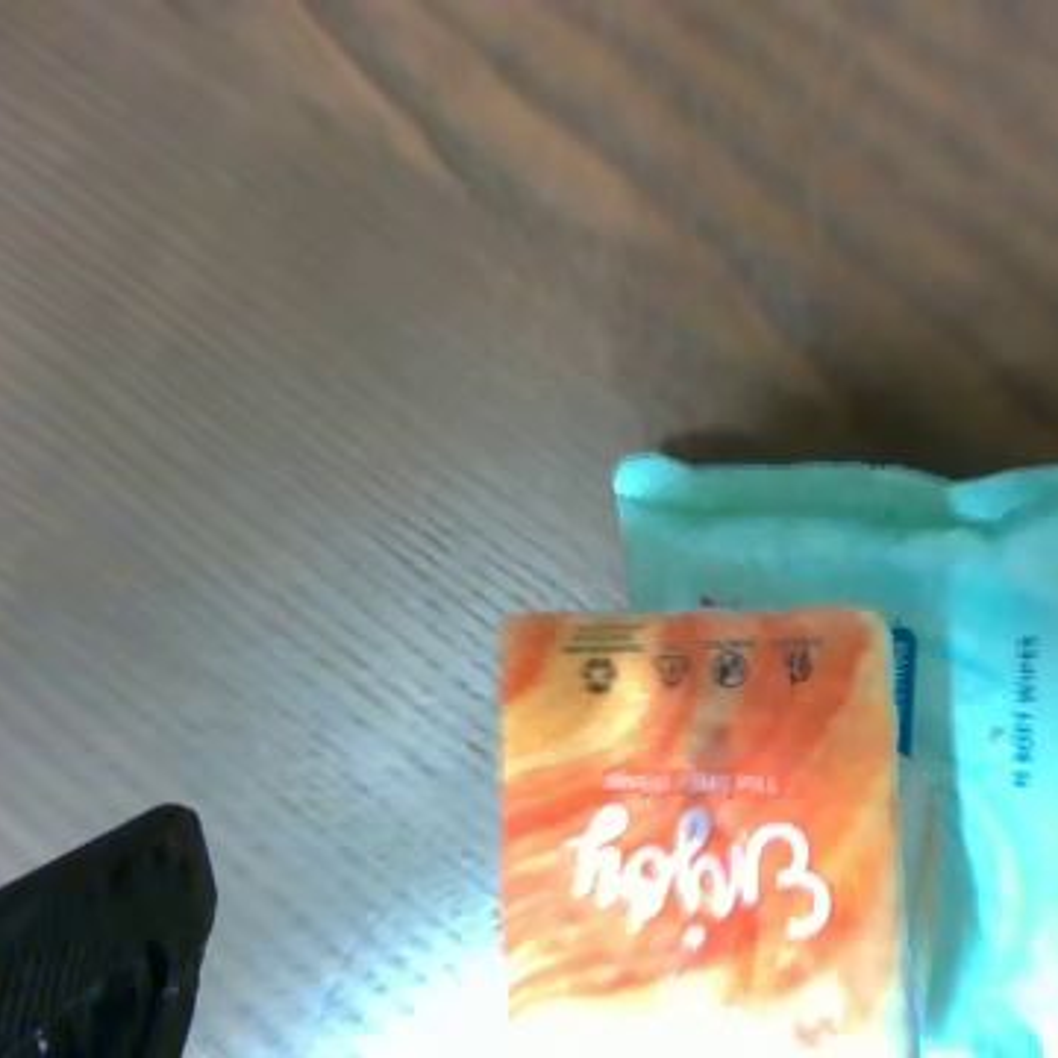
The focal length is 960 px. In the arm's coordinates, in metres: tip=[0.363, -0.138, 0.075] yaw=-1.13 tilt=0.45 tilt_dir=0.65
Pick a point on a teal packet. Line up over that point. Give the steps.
Teal packet: pixel (991, 559)
Spot straight below the gripper: (665, 802)
Gap right in the picture ~ 0.045 m
Gap up in the picture ~ 0.030 m
Picture right, in the arm's axes = (cos(yaw), sin(yaw)) = (cos(-1.13), sin(-1.13)) = (0.427, -0.904)
Picture up, in the arm's axes = (-sin(yaw), cos(yaw)) = (0.904, 0.427)
Move = gap right * picture right + gap up * picture up = 0.045 * (0.427, -0.904) + 0.030 * (0.904, 0.427) = (0.046, -0.028) m
New position = tip + move = (0.363, -0.138) + (0.046, -0.028) = (0.409, -0.166) m
Distance to move = sqrt(0.046**2 + (-0.028)**2) = 0.054 m
Lined up to begin with (within 0.02 m)? 0.054 >= 0.02, so no
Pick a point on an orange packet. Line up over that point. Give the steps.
Orange packet: pixel (703, 912)
Spot straight below the gripper: (665, 802)
Gap right in the picture ~ 0.004 m
Gap up in the picture ~ -0.012 m
Picture right, in the arm's axes = (cos(yaw), sin(yaw)) = (cos(-1.13), sin(-1.13)) = (0.427, -0.904)
Picture up, in the arm's axes = (-sin(yaw), cos(yaw)) = (0.904, 0.427)
Move = gap right * picture right + gap up * picture up = 0.004 * (0.427, -0.904) + (-0.012) * (0.904, 0.427) = (-0.009, -0.009) m
New position = tip + move = (0.363, -0.138) + (-0.009, -0.009) = (0.354, -0.147) m
Distance to move = sqrt((-0.009)**2 + (-0.009)**2) = 0.013 m
Lined up to begin with (within 0.02 m)? 0.013 < 0.02, so yes
